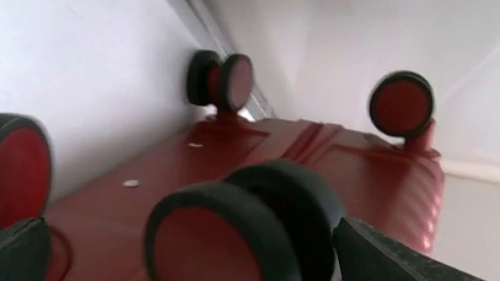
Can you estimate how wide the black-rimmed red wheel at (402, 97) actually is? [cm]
5.2 centimeters, roughly.
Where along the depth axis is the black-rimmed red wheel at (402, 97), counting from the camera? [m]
The depth is 0.407 meters.
